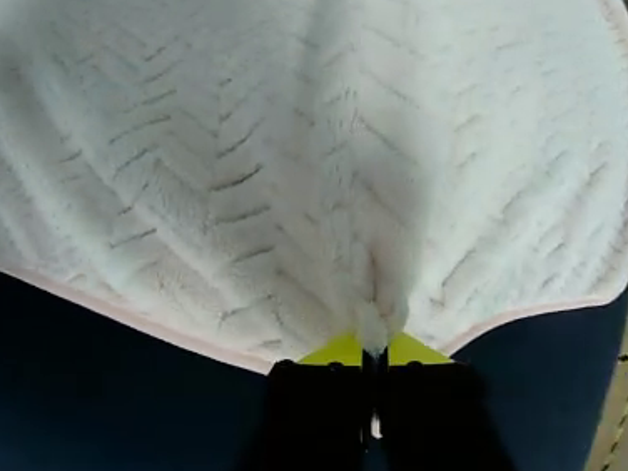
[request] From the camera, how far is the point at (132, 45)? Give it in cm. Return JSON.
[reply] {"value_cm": 16.1}
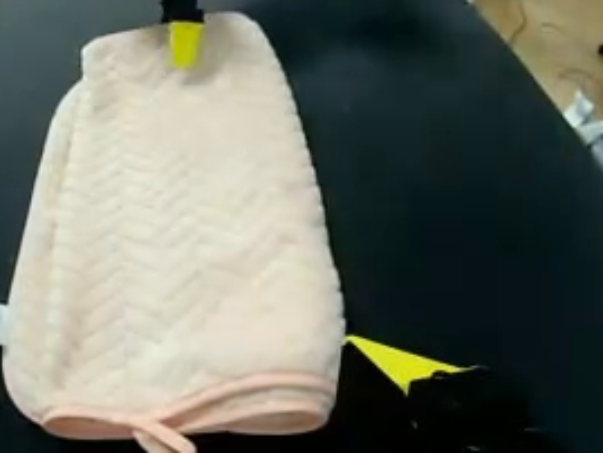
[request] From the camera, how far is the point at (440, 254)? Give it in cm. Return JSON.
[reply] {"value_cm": 33.0}
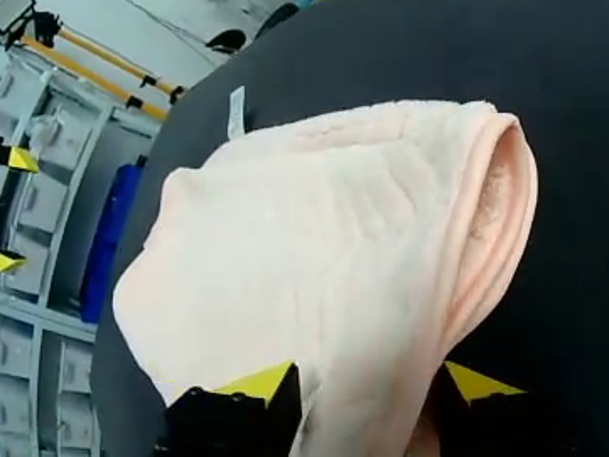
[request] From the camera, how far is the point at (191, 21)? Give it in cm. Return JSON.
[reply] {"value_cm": 211.8}
